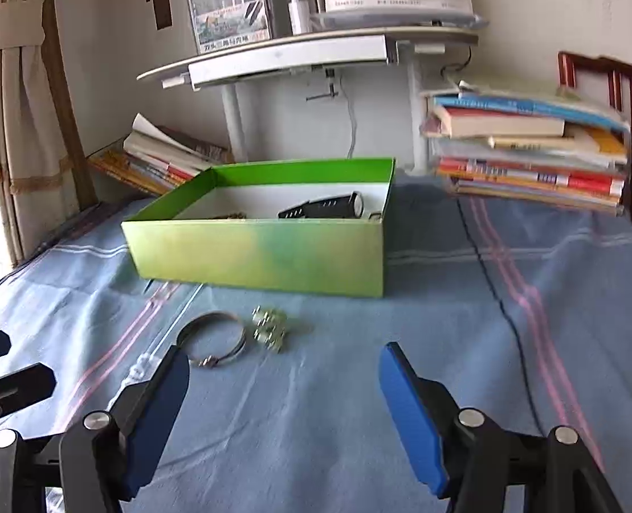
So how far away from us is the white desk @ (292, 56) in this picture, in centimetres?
35.8

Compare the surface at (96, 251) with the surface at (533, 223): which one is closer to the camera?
surface at (533, 223)

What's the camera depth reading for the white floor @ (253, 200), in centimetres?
49.9

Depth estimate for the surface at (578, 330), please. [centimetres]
22.5

